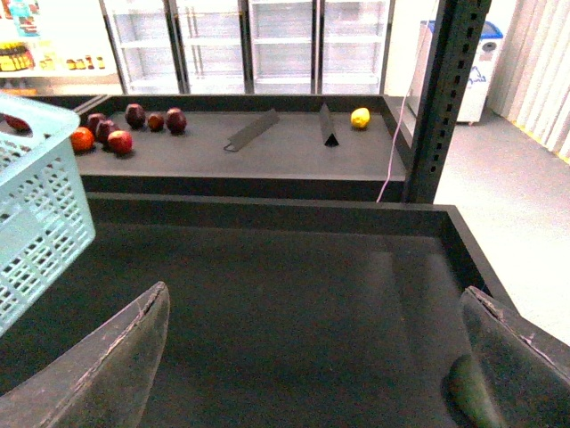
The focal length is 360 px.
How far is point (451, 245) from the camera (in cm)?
70.4
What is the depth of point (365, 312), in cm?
60.5
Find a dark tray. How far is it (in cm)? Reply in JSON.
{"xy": [315, 316], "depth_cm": 59.8}
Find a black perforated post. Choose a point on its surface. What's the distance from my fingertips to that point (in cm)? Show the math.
Where the fingertips would meet: pixel (313, 298), depth ≈ 10.0 cm
Black perforated post: pixel (460, 21), depth ≈ 57.2 cm
Forward = object depth - fingertip depth = 57.2 - 10.0 = 47.2 cm
Right of the fingertips ≈ 27.7 cm
Down from the fingertips ≈ -34.2 cm
Straight-line distance = sqrt(forward^2 + right^2 + down^2) = sqrt(47.2^2 + 27.7^2 + (-34.2)^2) = 64.5 cm
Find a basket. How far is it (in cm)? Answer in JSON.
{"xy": [46, 223], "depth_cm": 42.2}
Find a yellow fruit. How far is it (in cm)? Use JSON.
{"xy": [361, 115], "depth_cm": 129.2}
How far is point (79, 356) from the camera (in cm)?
7.0
